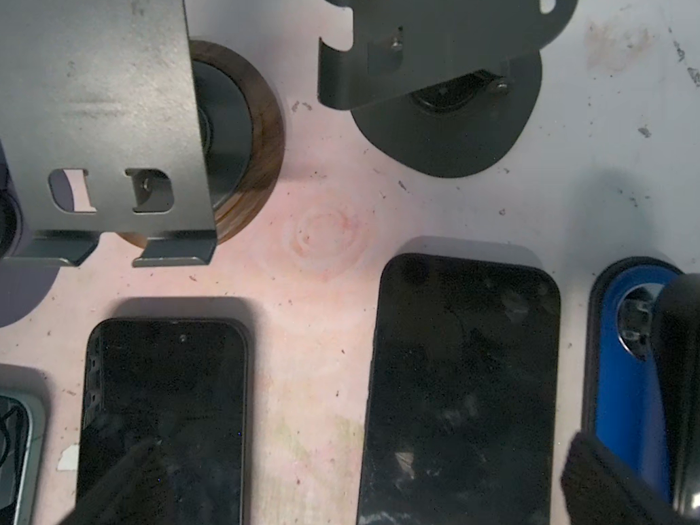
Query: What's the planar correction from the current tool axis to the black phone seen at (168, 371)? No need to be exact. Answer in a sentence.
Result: The sideways and vertical offset from the gripper's axis to the black phone seen at (168, 371) is 8 centimeters left and 6 centimeters down.
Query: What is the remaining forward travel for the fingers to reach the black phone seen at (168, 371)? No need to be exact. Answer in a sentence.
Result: Measured along the approach axis, the fingertips are short of the black phone seen at (168, 371) by 8 centimeters.
